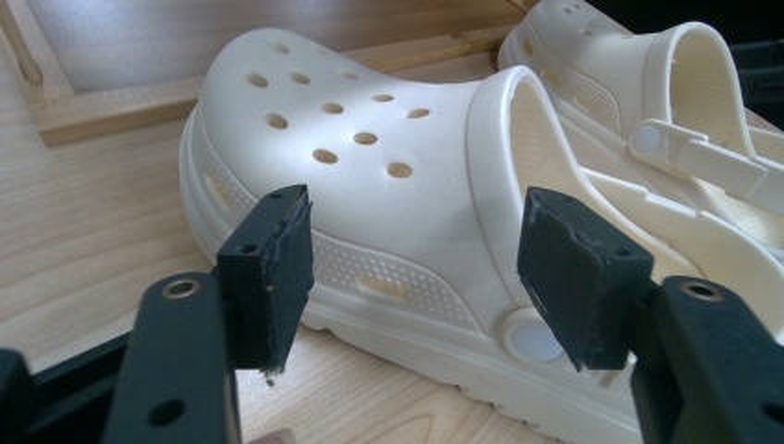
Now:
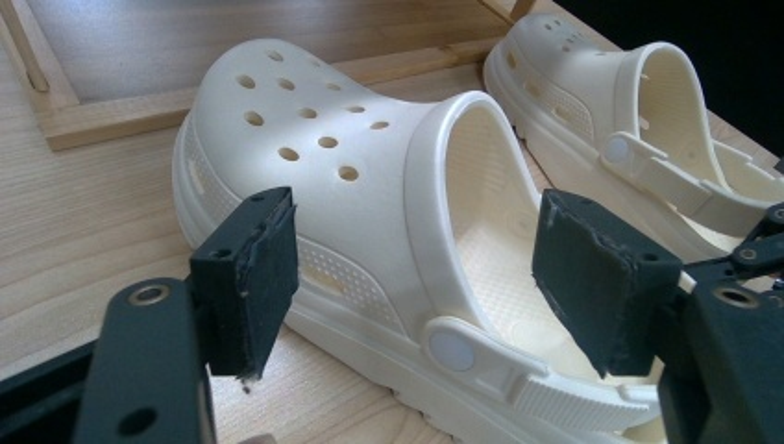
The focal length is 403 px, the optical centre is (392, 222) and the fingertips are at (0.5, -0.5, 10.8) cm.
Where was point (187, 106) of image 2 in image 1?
[191, 97]
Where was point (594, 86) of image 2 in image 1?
[620, 71]
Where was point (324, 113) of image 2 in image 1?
[350, 106]
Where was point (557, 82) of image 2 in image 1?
[579, 68]
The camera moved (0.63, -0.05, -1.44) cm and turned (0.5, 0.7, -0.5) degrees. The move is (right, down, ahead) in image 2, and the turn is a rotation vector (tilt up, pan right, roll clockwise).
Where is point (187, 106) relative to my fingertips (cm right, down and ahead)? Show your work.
Same point in image 1: (191, 97)
Lens distortion: small
Without the rotation = (191, 97) rotated by (-0.5, -0.7, 0.5) degrees = (186, 98)
Disparity in y = 98 - 106 = -8 px, too small to triangulate
Depth by eye ≈ 23.4 cm
Right of the camera = (x - centre x) × depth / focal length = (187 - 392) × 23.4 / 403 = -11.9 cm
Down from the camera = (y - centre y) × depth / focal length = (106 - 222) × 23.4 / 403 = -6.7 cm
From the fingertips = (right, down, depth) - fingertips = (-11.9, -6.7, 23.4) - (0.5, -0.5, 10.8) = (-12.4, -6.2, 12.6) cm
Between the fingers? no
